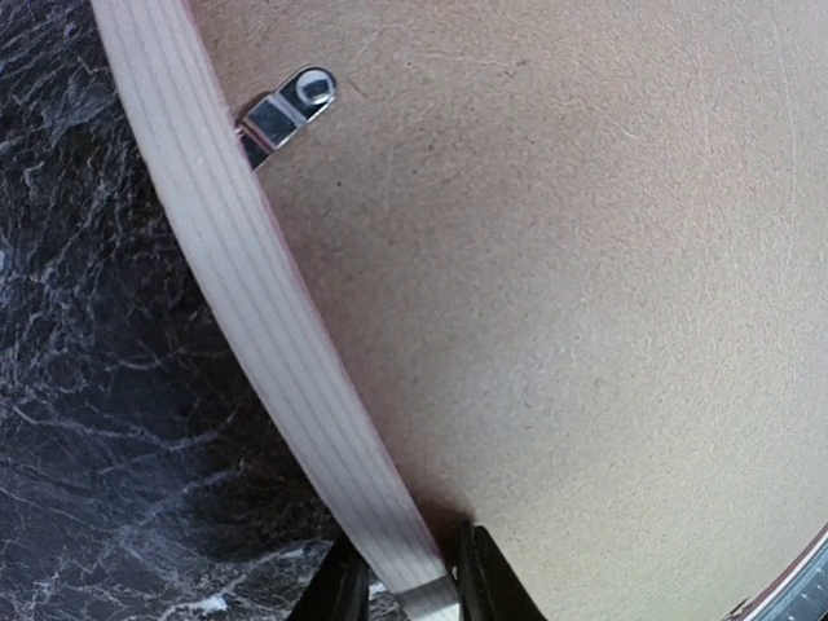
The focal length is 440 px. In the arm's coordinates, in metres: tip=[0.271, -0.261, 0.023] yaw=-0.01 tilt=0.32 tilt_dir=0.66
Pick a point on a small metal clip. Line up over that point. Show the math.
Small metal clip: pixel (274, 119)
Spot straight below the gripper: (413, 547)
Gap right in the image ≈ -0.023 m
Gap up in the image ≈ 0.092 m
Image right, in the arm's axes = (cos(yaw), sin(yaw)) = (cos(-0.01), sin(-0.01)) = (1.000, -0.010)
Image up, in the arm's axes = (-sin(yaw), cos(yaw)) = (0.010, 1.000)
Move = gap right × image right + gap up × image up = -0.023 × (1.000, -0.010) + 0.092 × (0.010, 1.000) = (-0.022, 0.092) m
Target = tip + move = (0.271, -0.261) + (-0.022, 0.092) = (0.249, -0.169) m
Length of the move = √((-0.022)² + 0.092²) = 0.095 m
Lined up before moving (within 0.02 m)? 0.095 ≥ 0.02, so no
